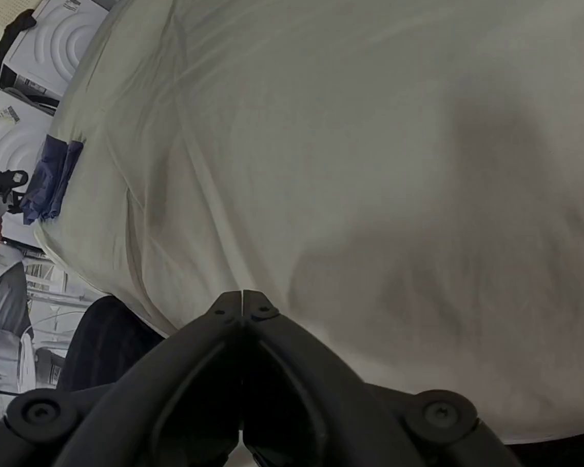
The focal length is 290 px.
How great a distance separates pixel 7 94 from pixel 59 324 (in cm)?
101.9

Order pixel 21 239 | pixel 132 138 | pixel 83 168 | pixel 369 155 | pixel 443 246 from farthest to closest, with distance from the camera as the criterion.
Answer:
1. pixel 21 239
2. pixel 83 168
3. pixel 132 138
4. pixel 369 155
5. pixel 443 246

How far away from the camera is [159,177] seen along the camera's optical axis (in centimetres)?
23.6

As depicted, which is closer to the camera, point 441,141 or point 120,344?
point 441,141

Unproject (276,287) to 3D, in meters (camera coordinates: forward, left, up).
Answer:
(0.157, 0.008, -0.030)

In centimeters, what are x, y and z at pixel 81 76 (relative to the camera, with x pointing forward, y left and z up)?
(67.2, 67.8, 48.8)

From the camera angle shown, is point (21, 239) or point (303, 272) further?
point (21, 239)

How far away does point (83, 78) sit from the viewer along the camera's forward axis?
64.2 cm

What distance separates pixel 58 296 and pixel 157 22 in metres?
1.262

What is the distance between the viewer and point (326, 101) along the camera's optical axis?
15.9cm

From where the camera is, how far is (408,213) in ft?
0.419

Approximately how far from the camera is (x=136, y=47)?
0.400m

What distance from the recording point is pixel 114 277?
0.829ft

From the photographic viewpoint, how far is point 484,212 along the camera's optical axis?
110mm

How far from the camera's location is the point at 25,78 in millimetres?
719

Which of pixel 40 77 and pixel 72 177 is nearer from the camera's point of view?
pixel 72 177

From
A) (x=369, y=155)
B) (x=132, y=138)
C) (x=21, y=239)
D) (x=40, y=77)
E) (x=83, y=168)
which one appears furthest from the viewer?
(x=21, y=239)

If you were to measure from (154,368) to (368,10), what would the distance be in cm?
22.0

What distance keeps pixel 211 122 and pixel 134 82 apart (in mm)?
249

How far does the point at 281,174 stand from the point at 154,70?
0.290 metres

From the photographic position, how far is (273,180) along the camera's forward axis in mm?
169

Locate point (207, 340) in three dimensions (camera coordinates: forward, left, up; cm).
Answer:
(8.2, 2.4, -3.3)

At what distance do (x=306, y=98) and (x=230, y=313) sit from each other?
0.446 feet
